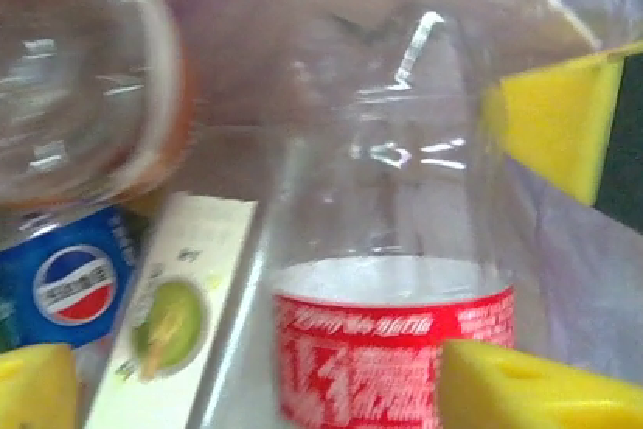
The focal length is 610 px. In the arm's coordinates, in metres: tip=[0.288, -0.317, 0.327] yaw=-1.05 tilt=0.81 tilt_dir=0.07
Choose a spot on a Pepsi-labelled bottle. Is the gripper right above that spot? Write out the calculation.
Pepsi-labelled bottle: at (69, 291)
Where the gripper would land: (116, 345)
Offset right in the picture ≈ -0.011 m
Offset up in the picture ≈ 0.015 m
Picture right, in the arm's axes = (cos(yaw), sin(yaw)) = (cos(-1.05), sin(-1.05)) = (0.498, -0.867)
Picture up, in the arm's axes = (-sin(yaw), cos(yaw)) = (0.867, 0.498)
Move = offset right · picture right + offset up · picture up = -0.011 · (0.498, -0.867) + 0.015 · (0.867, 0.498) = (0.008, 0.017) m
Target = tip + move = (0.288, -0.317) + (0.008, 0.017) = (0.296, -0.300) m
Length of the move = √(0.008² + 0.017²) = 0.019 m
Lined up (within 0.02 m)? 0.019 < 0.02, so yes
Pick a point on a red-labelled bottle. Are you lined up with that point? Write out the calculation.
Red-labelled bottle: at (393, 362)
Where the gripper would land: (116, 345)
Offset right in the picture ≈ 0.045 m
Offset up in the picture ≈ -0.002 m
Picture right, in the arm's axes = (cos(yaw), sin(yaw)) = (cos(-1.05), sin(-1.05)) = (0.498, -0.867)
Picture up, in the arm's axes = (-sin(yaw), cos(yaw)) = (0.867, 0.498)
Move = offset right · picture right + offset up · picture up = 0.045 · (0.498, -0.867) + (-0.002) · (0.867, 0.498) = (0.021, -0.040) m
Target = tip + move = (0.288, -0.317) + (0.021, -0.040) = (0.309, -0.357) m
Length of the move = √(0.021² + (-0.040)²) = 0.045 m
Lined up (within 0.02 m)? 0.045 ≥ 0.02, so no
